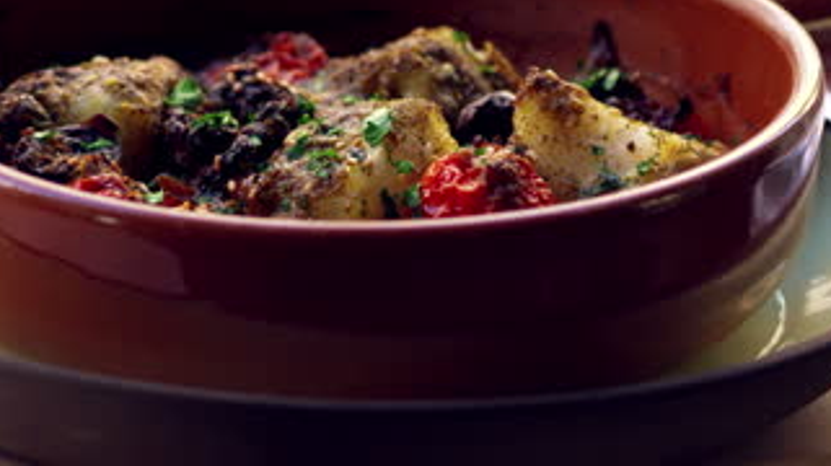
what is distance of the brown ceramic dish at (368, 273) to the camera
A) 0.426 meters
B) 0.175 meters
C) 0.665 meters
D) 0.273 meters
A)
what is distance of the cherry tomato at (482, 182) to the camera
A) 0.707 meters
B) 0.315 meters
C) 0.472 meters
C)
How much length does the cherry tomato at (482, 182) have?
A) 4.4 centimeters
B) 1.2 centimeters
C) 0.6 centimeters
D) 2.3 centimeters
D)
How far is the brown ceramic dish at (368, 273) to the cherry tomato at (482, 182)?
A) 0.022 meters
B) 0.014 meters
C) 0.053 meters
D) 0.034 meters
C)
